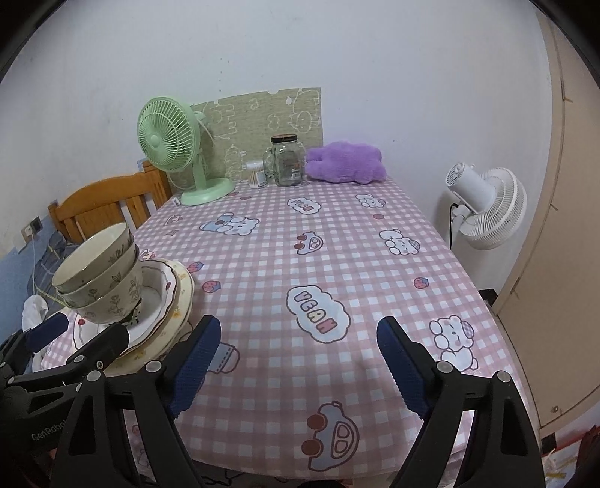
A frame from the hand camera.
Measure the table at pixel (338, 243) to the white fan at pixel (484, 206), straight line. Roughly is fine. 516mm
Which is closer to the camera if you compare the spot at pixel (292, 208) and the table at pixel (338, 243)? The table at pixel (338, 243)
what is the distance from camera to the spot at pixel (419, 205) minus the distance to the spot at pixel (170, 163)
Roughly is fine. 251mm
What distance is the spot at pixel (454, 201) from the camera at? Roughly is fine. 716mm
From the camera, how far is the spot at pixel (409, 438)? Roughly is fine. 137mm
